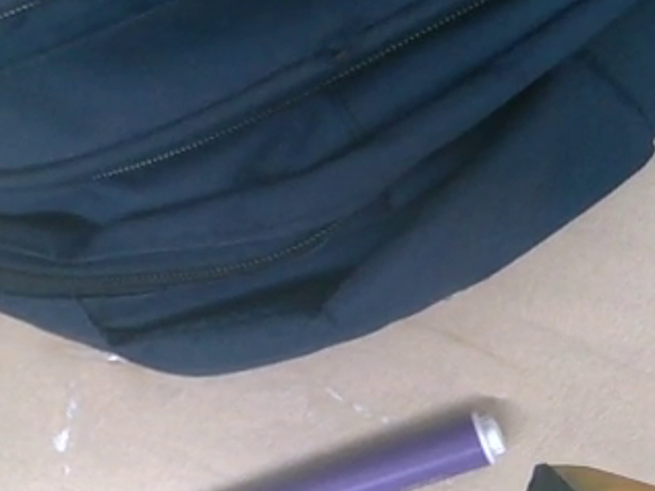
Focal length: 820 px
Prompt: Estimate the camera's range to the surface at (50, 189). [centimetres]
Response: ~20.4 centimetres

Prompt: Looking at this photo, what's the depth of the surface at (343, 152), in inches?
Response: ~8.1 inches

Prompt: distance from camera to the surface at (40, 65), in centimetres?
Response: ~19.3 centimetres

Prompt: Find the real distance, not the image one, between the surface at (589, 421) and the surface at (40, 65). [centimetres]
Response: ~18.5 centimetres

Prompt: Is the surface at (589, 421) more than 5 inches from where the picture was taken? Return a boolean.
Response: true

